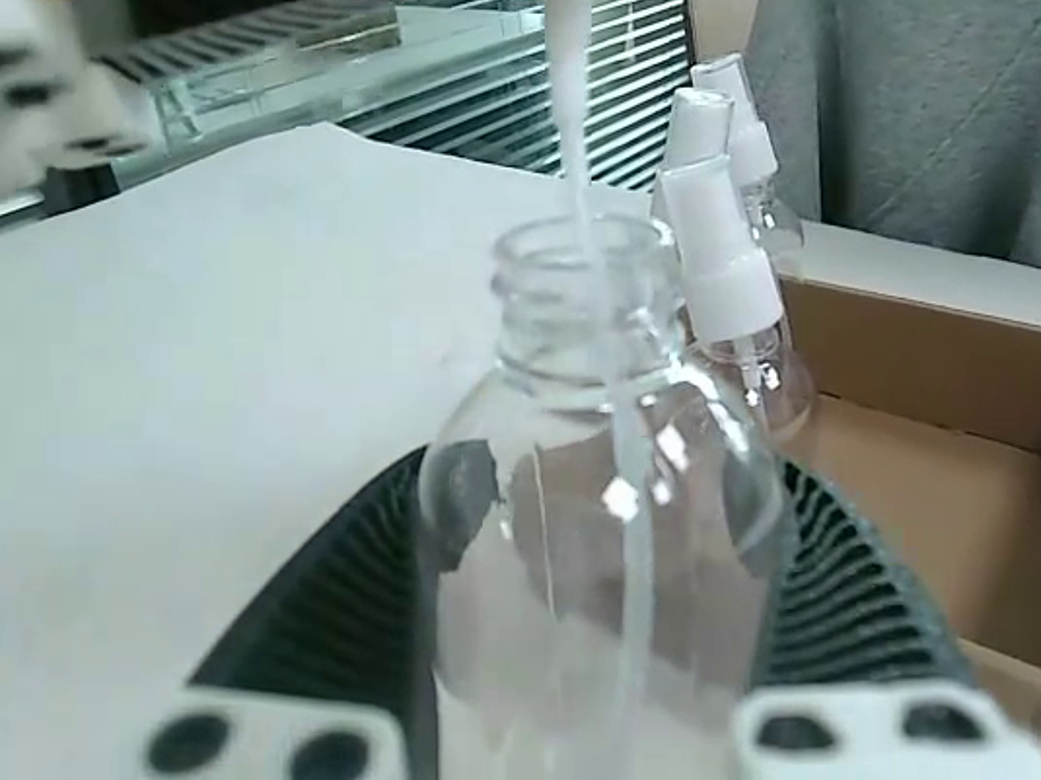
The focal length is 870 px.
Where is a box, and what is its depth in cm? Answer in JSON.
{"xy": [971, 430], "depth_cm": 38.9}
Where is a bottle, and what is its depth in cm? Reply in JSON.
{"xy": [734, 302], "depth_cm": 22.7}
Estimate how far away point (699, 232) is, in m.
0.22
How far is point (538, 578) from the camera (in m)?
0.11
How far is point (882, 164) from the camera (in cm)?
54.9
